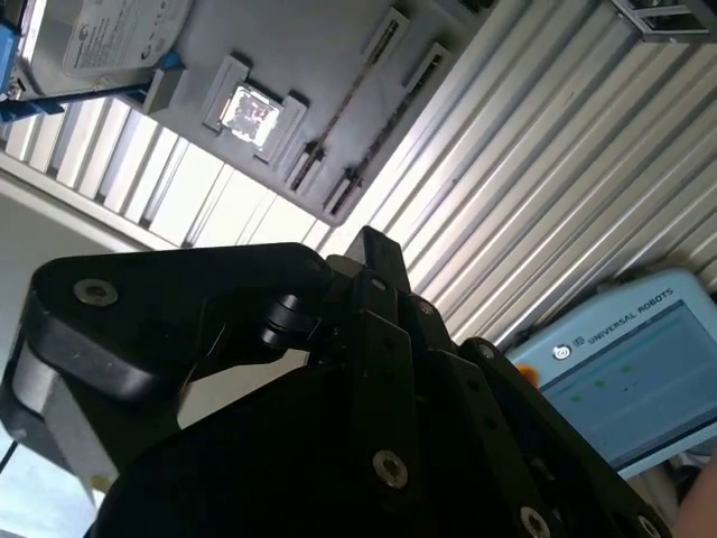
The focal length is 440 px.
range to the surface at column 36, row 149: 0.35 m.
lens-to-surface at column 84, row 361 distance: 0.07 m.
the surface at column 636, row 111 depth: 0.33 m.
